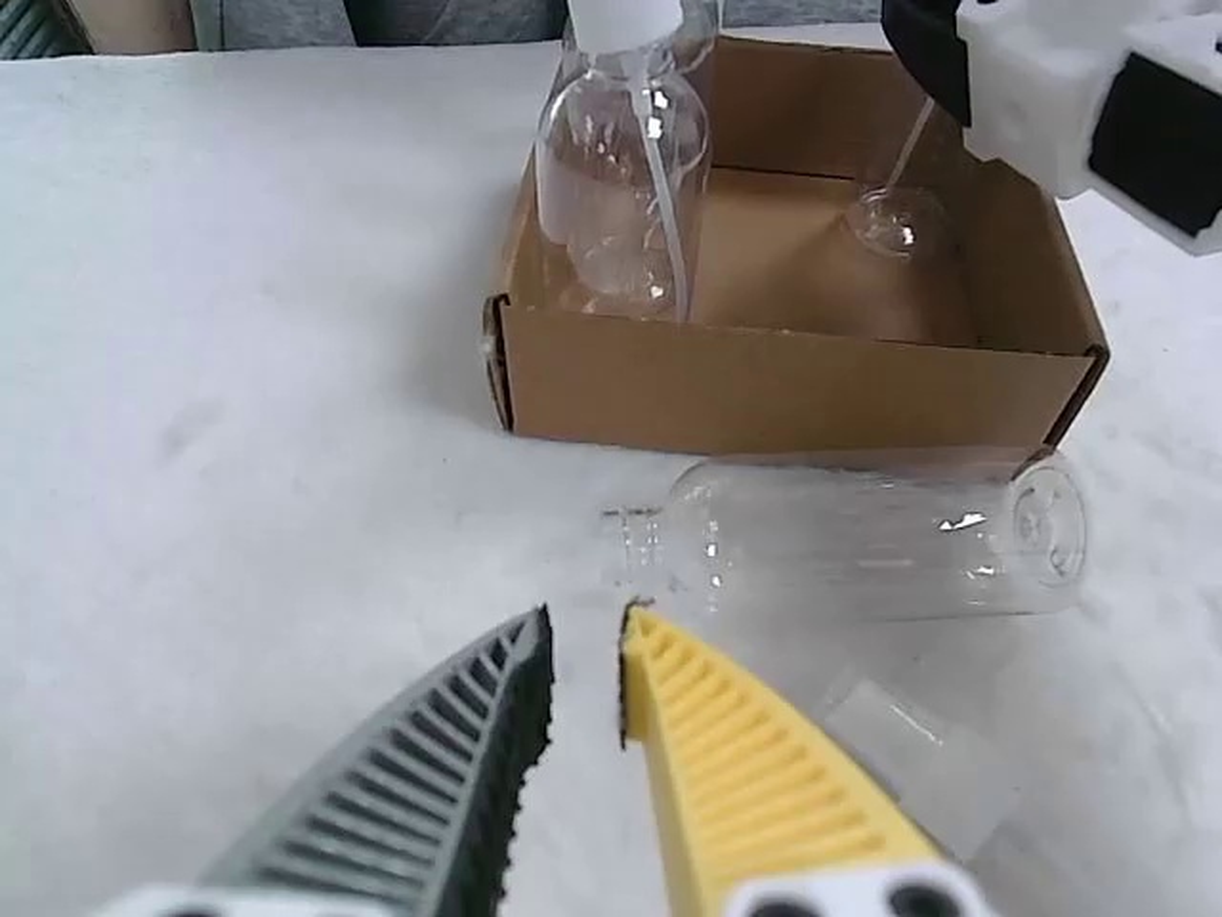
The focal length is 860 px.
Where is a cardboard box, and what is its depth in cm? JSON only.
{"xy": [816, 342], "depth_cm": 20.5}
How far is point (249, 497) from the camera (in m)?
0.23
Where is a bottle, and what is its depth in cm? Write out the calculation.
Pixel: (787, 543)
Edge pixels: (623, 554), (1084, 532)
Span in pixels = √((1084 - 623)² + (554 - 532)²) = 462 px
True span ≈ 12.0 cm
Depth = focal length × true span / span in pixels = 860 × 12.0 / 462 = 22.3 cm
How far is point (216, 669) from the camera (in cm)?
19.8
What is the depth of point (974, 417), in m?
0.23
